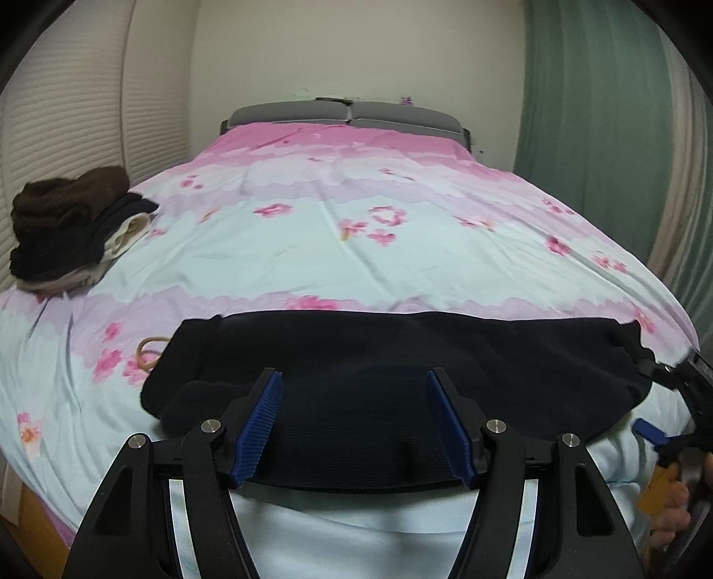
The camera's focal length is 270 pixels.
### I'd like the distance from the camera to the bed located at (356, 250). I need it in centimeters.
38 centimetres

### Find the depth of the black pants located at (400, 383). I need it in centimeters.
16 centimetres

### Estimate how far from the lens point (287, 368) is. I need it in centimeters.
19 centimetres

### Tell which is farther away: point (412, 203) or point (376, 378).
point (412, 203)

